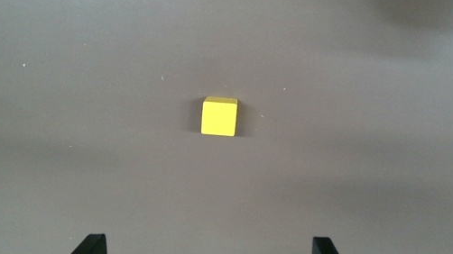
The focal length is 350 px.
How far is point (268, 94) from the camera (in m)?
0.552
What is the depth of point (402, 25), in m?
0.524
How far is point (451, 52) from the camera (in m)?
0.531
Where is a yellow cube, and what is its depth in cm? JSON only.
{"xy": [218, 110], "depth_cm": 51.0}
